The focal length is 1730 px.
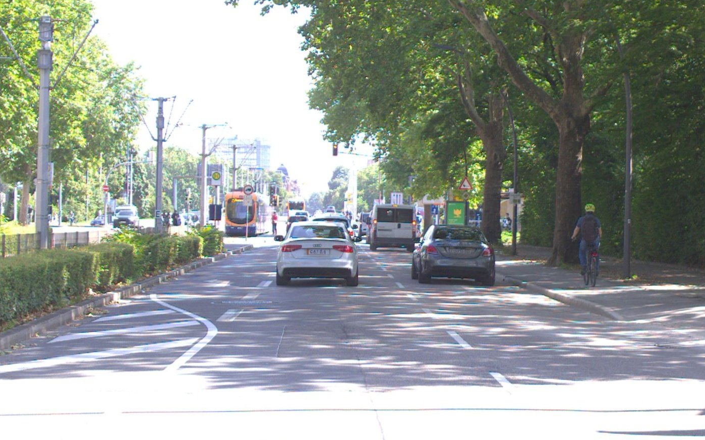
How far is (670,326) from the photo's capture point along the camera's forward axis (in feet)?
85.4

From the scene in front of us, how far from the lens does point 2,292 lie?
20.7 m

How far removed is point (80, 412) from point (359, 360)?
5398mm

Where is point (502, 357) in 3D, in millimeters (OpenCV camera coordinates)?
(1671, 1521, 19203)

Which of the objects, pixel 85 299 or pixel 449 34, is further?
pixel 449 34

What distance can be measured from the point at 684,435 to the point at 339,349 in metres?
7.63

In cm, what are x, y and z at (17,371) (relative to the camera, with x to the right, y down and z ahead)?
(-339, 152, 1751)

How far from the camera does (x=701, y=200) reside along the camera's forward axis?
5206cm

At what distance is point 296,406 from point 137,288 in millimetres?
20661

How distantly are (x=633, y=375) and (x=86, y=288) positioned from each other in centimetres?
1236

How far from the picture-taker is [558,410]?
46.3 feet

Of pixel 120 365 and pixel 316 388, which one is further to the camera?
pixel 120 365

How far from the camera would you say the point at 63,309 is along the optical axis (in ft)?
84.8

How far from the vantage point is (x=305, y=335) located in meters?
22.1

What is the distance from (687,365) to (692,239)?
33.7 metres

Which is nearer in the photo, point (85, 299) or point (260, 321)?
point (260, 321)

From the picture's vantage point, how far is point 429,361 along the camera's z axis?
18513 mm

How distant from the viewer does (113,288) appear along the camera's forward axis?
32741 mm

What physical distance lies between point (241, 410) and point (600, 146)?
52.4m

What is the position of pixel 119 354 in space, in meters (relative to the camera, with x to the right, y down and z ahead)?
(-2.62, 1.50, 19.46)

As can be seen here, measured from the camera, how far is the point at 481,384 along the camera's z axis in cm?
1610

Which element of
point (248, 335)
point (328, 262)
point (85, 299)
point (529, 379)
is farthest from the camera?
point (328, 262)

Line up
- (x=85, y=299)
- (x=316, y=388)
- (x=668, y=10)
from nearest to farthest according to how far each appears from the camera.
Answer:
1. (x=316, y=388)
2. (x=85, y=299)
3. (x=668, y=10)
